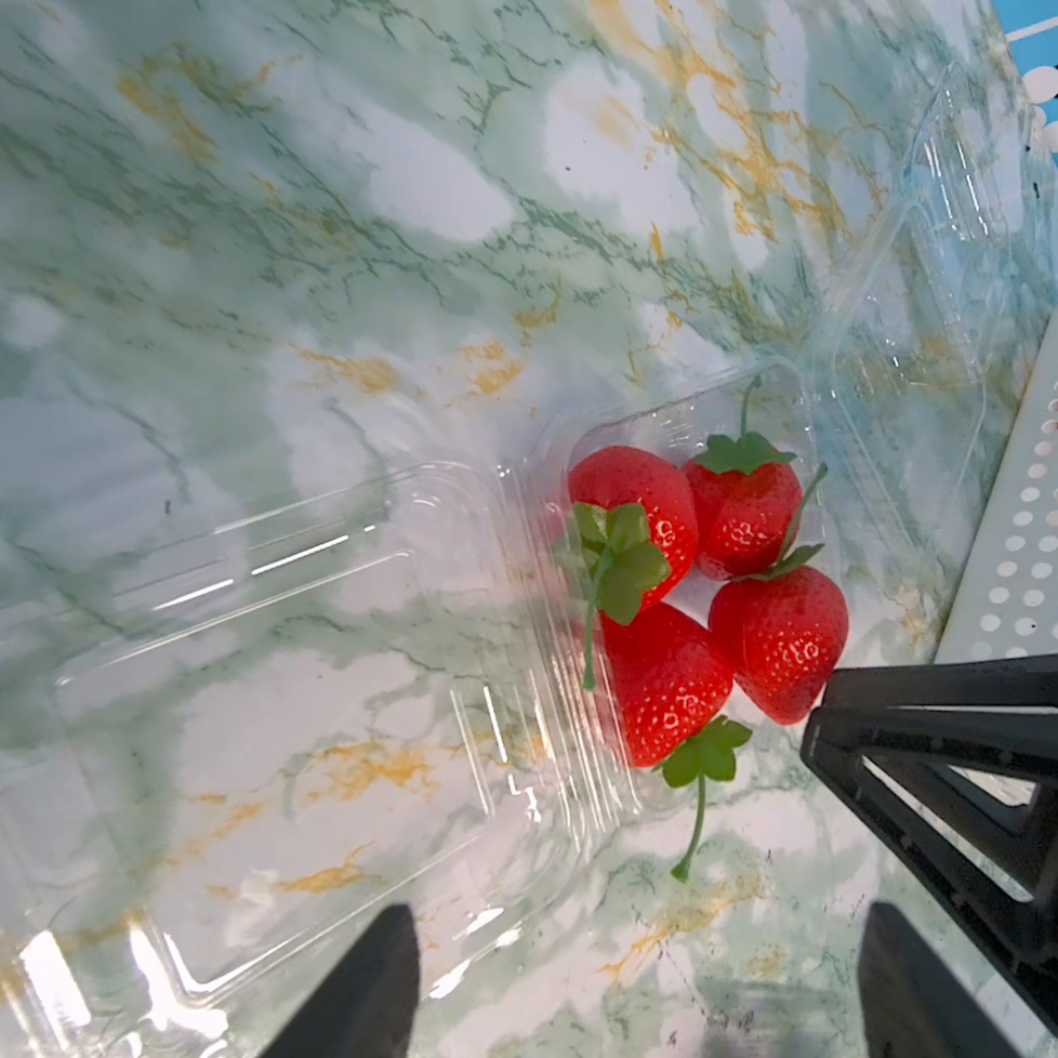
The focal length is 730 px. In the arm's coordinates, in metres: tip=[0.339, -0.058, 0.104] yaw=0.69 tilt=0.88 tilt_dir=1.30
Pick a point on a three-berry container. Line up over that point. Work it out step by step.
Three-berry container: pixel (277, 722)
Spot straight below the gripper: (336, 778)
Offset right in the picture ≈ -0.013 m
Offset up in the picture ≈ 0.014 m
Picture right, in the arm's axes = (cos(yaw), sin(yaw)) = (cos(0.69), sin(0.69)) = (0.771, 0.637)
Picture up, in the arm's axes = (-sin(yaw), cos(yaw)) = (-0.637, 0.771)
Move = offset right · picture right + offset up · picture up = -0.013 · (0.771, 0.637) + 0.014 · (-0.637, 0.771) = (-0.019, 0.003) m
Target = tip + move = (0.339, -0.058) + (-0.019, 0.003) = (0.320, -0.055) m
Length of the move = √((-0.019)² + 0.003²) = 0.019 m
Already lined up (within 0.02 m)? 0.019 < 0.02, so yes
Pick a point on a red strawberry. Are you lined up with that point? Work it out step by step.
Red strawberry: pixel (781, 622)
Spot straight below the gripper: (336, 778)
Offset right in the picture ≈ 0.100 m
Offset up in the picture ≈ 0.027 m
Picture right, in the arm's axes = (cos(yaw), sin(yaw)) = (cos(0.69), sin(0.69)) = (0.771, 0.637)
Picture up, in the arm's axes = (-sin(yaw), cos(yaw)) = (-0.637, 0.771)
Move = offset right · picture right + offset up · picture up = 0.100 · (0.771, 0.637) + 0.027 · (-0.637, 0.771) = (0.060, 0.085) m
Target = tip + move = (0.339, -0.058) + (0.060, 0.085) = (0.399, 0.027) m
Length of the move = √(0.060² + 0.085²) = 0.104 m
Lined up (within 0.02 m)? 0.104 ≥ 0.02, so no
